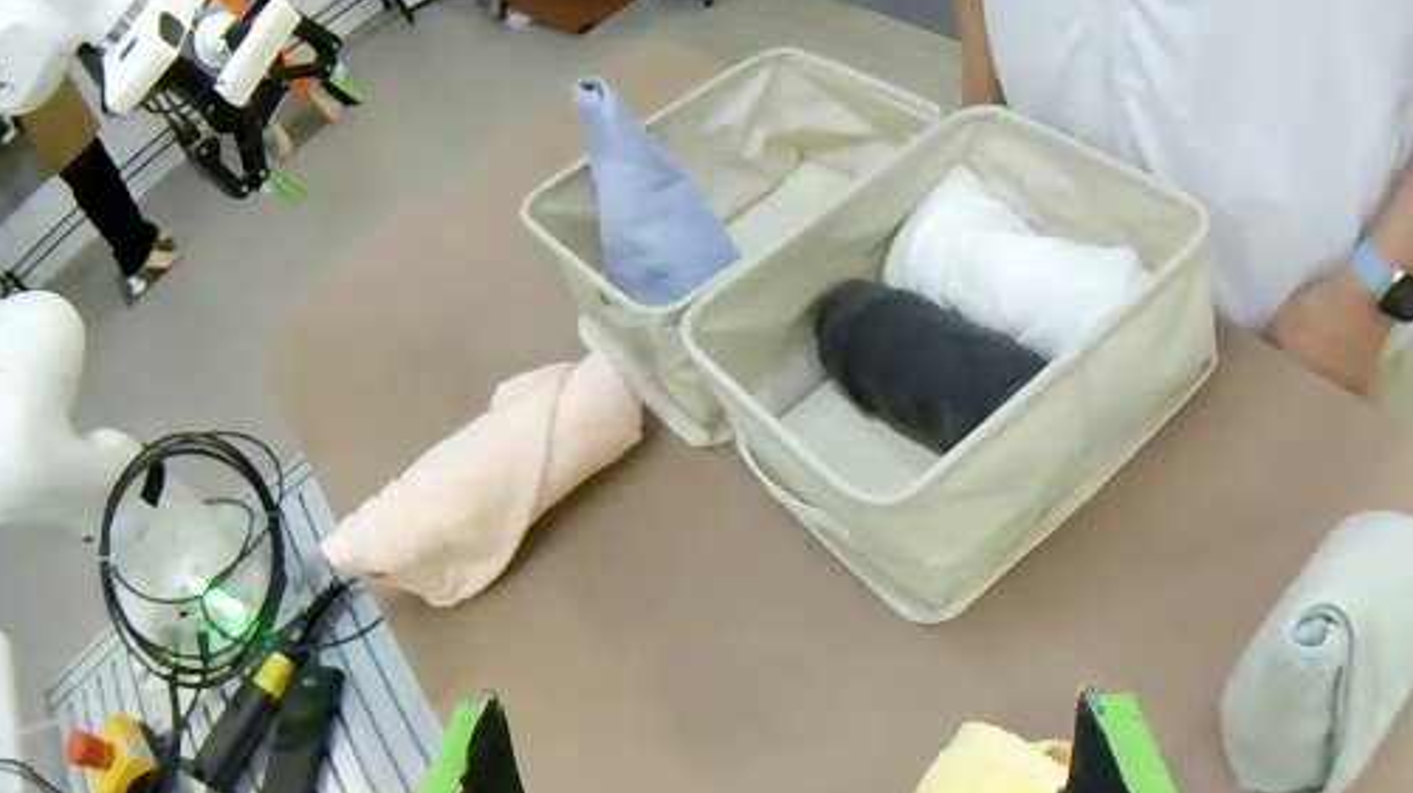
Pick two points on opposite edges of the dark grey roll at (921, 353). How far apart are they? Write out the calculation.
True size ≈ 8.3 cm
Edge pixels: (887, 423), (943, 309)
Size in the image = √((943 - 887)² + (423 - 309)²) = 127 px
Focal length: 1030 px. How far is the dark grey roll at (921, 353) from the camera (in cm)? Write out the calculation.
Distance from the camera = focal length · true size / size in the image = 1030 · 8.3 / 127 = 67.3 cm
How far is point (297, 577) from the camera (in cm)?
98.0
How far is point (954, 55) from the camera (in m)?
2.507
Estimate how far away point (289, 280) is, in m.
2.834
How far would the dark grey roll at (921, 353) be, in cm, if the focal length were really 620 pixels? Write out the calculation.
Distance from the camera = focal length · true size / size in the image = 620 · 8.3 / 127 = 40.5 cm
